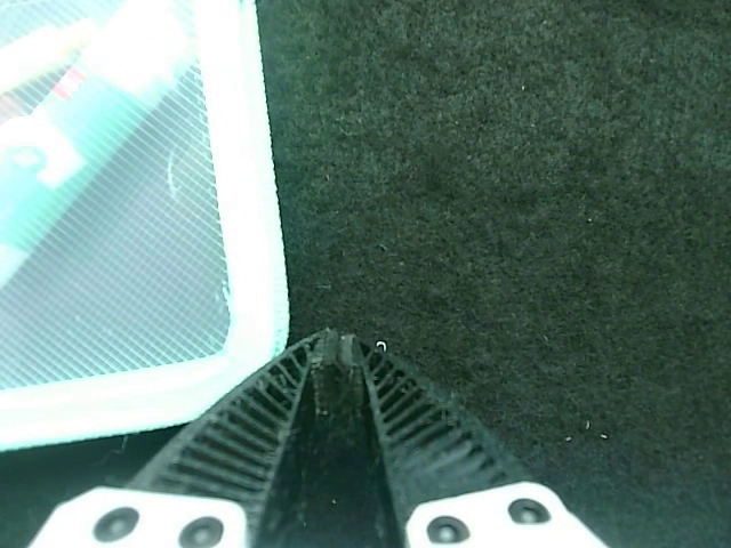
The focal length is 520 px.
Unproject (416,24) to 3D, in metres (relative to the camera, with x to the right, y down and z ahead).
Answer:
(0.016, -0.068, 0.147)

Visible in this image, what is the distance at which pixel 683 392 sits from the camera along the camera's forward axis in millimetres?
134

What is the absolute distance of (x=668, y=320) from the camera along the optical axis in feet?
0.447

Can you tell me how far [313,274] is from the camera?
140 millimetres

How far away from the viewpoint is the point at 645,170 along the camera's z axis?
5.58 inches

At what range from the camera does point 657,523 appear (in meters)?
0.130

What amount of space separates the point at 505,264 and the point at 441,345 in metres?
0.028

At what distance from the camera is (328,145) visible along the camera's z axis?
0.146m

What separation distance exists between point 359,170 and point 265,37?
49mm

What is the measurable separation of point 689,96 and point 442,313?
0.300ft

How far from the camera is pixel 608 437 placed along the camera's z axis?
133 mm

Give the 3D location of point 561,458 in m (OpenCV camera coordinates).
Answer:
(0.051, 0.049, 0.133)

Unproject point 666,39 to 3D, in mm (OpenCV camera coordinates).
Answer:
(86, -64, 146)

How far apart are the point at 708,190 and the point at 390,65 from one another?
3.65 inches

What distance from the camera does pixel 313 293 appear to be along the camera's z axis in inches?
5.53

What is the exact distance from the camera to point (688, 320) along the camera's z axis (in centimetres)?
13.6

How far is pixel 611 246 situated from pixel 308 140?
0.286 feet

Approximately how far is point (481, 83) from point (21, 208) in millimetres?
135
